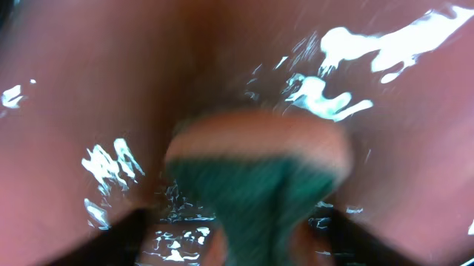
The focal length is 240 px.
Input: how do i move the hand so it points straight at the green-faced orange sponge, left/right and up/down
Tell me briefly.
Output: The move is 0.7 cm right and 3.2 cm up.
